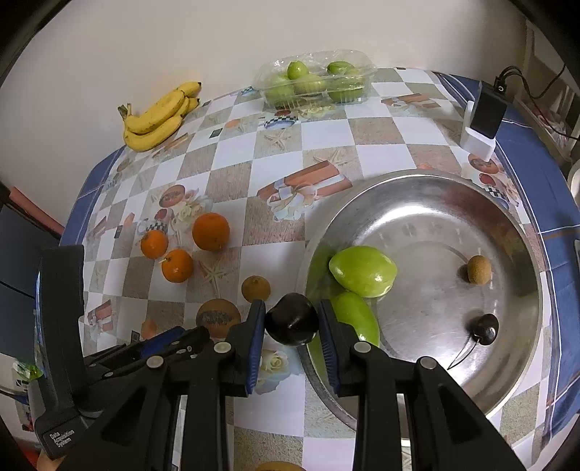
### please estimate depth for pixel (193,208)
26.8 cm

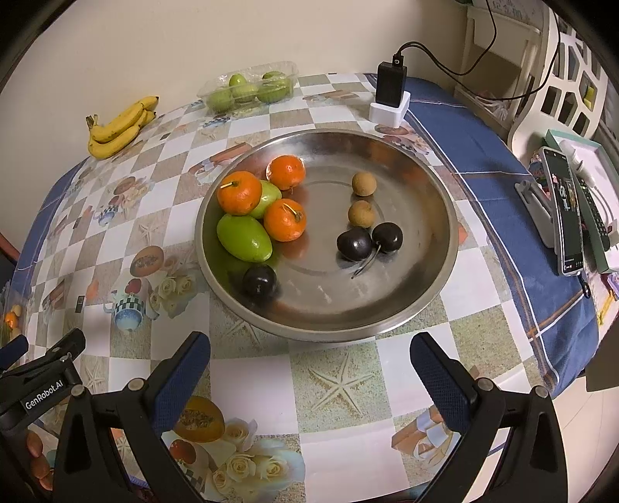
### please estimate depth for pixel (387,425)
13.4 cm

